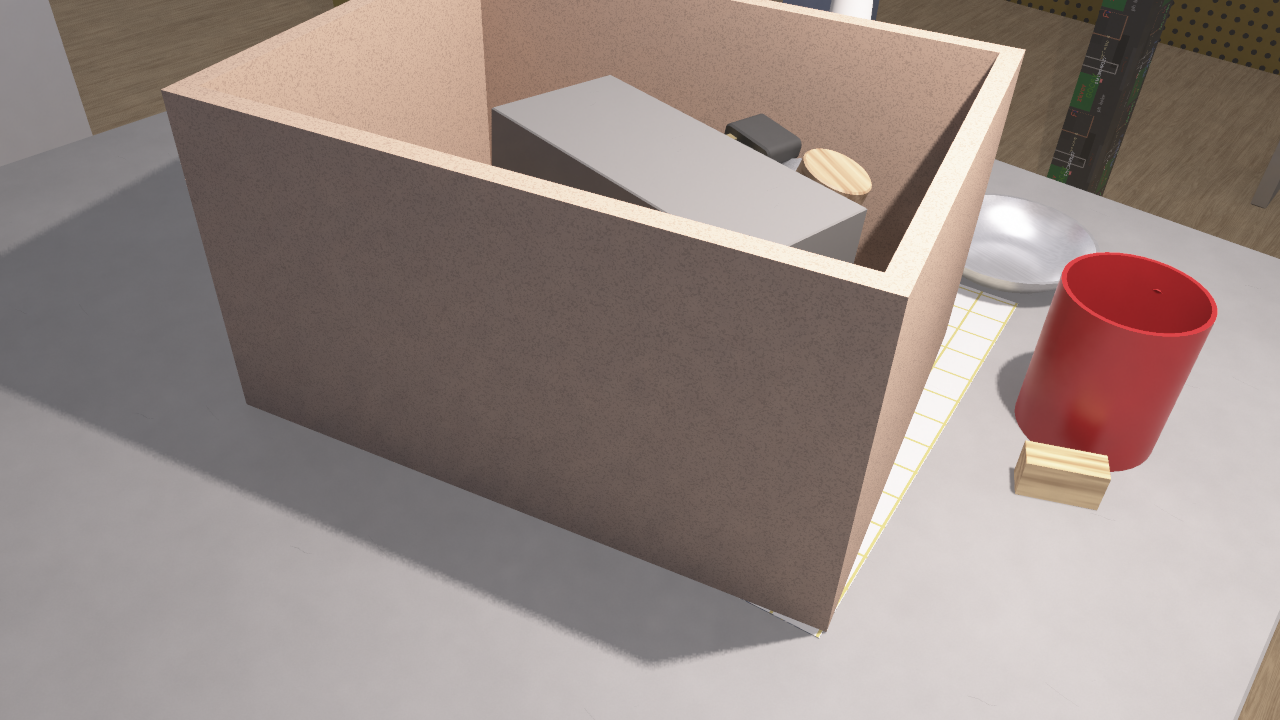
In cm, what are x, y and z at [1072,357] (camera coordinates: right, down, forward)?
(26.5, -0.2, 62.1)

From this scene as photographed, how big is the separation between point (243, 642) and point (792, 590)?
28.9cm

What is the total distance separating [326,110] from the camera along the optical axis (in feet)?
2.10

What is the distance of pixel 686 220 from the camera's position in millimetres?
450

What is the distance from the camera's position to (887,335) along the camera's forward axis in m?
0.42

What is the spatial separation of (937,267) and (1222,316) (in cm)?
42.8

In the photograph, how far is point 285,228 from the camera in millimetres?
554

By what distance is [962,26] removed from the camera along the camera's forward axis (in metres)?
3.33

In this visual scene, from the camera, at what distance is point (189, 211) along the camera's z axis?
861 millimetres

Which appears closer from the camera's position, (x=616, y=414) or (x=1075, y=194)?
(x=616, y=414)

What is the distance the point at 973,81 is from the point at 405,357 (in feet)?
1.27

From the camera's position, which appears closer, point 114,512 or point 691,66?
point 114,512

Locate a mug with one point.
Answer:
(1110, 363)

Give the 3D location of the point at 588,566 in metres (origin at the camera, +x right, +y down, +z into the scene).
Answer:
(-0.029, 0.117, 0.577)

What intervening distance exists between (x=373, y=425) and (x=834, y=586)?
0.958 feet

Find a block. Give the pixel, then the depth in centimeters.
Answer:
[1061,475], 61.6 centimeters

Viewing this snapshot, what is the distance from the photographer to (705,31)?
694mm

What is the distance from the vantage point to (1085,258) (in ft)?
2.13

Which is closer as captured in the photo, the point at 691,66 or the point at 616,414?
the point at 616,414
